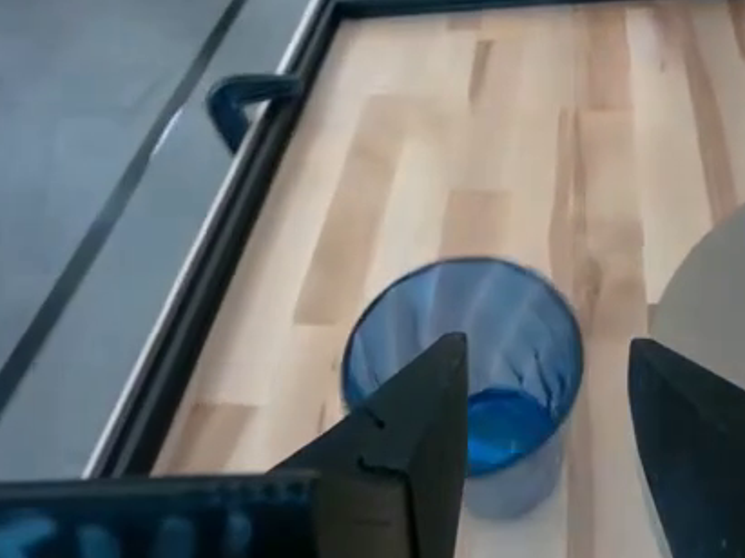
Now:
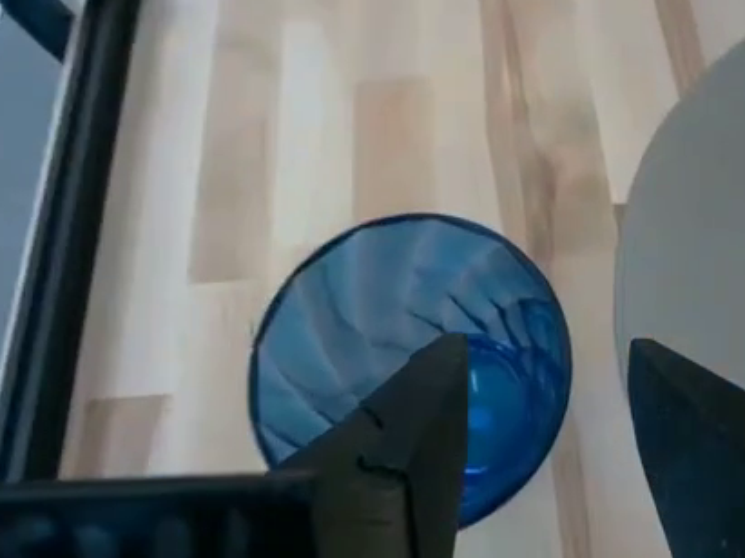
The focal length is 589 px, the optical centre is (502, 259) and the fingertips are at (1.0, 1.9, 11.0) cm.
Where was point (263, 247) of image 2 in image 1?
[357, 303]
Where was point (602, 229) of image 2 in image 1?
[635, 322]
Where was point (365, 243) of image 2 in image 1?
[441, 278]
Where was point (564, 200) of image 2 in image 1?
[607, 296]
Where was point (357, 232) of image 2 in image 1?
[436, 267]
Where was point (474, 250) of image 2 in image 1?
[526, 299]
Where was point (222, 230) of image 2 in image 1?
[325, 288]
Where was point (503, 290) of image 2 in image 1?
[544, 344]
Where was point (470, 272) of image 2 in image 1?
[520, 324]
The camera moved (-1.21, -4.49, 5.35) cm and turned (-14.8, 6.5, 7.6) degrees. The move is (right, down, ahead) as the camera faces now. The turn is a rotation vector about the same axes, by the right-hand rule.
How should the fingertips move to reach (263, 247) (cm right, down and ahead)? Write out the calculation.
Same point in image 1: (357, 303)
Lens distortion: small
Without the rotation = (357, 303) rotated by (14.8, -6.5, -7.6) degrees = (279, 173)
Parallax in y = 173 − 247 = -74 px
Pixels from centre = 173 − 259 = -86 px
Depth = (focal length × move down − pixels from centre × move ahead) ÷ parallax = (589 × (-4.49) − (-86) × 5.35) ÷ (-74) = (-2644.61 − (-460.1)) ÷ (-74) = -2184.51 ÷ (-74) = 29.5 cm
Right of the camera = (x − centre x) × depth ÷ focal length = (263 − 502) × 29.5 ÷ 589 = -12.0 cm
Down from the camera = (y − centre y) × depth ÷ focal length = (247 − 259) × 29.5 ÷ 589 = -0.6 cm
From the fingertips = (right, down, depth) − fingertips = (-12.0, -0.6, 29.5) − (1.0, 1.9, 11.0) = (-13.0, -2.5, 18.5) cm
Would the fingertips close on that exact spot? no
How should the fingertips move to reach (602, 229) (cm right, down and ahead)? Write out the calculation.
Same point in image 1: (635, 322)
Lens distortion: small
Without the rotation = (635, 322) rotated by (14.8, -6.5, -7.6) degrees = (564, 156)
Parallax in y = 156 − 229 = -73 px
Pixels from centre = 156 − 259 = -103 px
Depth = (focal length × move down − pixels from centre × move ahead) ÷ parallax = (589 × (-4.49) − (-103) × 5.35) ÷ (-73) = (-2644.61 − (-551.05)) ÷ (-73) = -2093.56 ÷ (-73) = 28.7 cm
Right of the camera = (x − centre x) × depth ÷ focal length = (602 − 502) × 28.7 ÷ 589 = 4.9 cm
Down from the camera = (y − centre y) × depth ÷ focal length = (229 − 259) × 28.7 ÷ 589 = -1.5 cm
From the fingertips = (right, down, depth) − fingertips = (4.9, -1.5, 28.7) − (1.0, 1.9, 11.0) = (3.9, -3.4, 17.7) cm
Would the fingertips close on that exact spot? no
